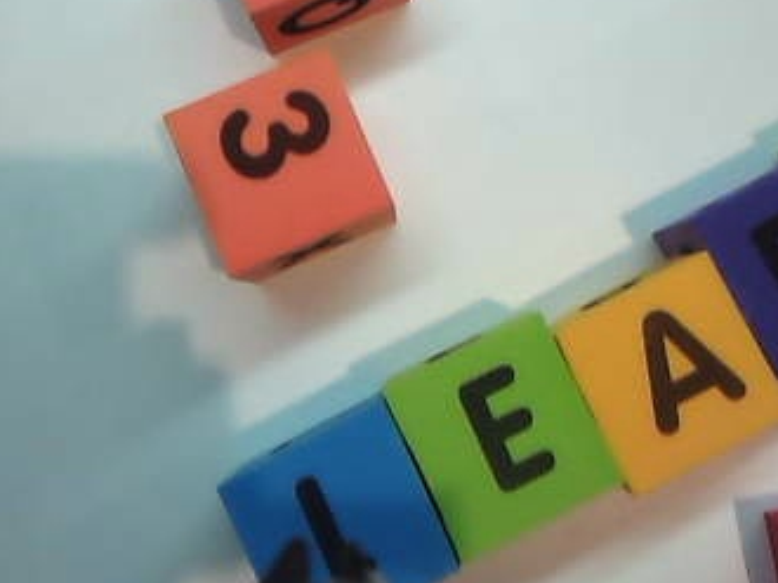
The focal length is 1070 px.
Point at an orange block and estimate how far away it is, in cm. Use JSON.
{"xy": [277, 154], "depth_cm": 30.1}
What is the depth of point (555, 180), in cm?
35.2
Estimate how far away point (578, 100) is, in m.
0.356
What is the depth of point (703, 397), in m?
0.291
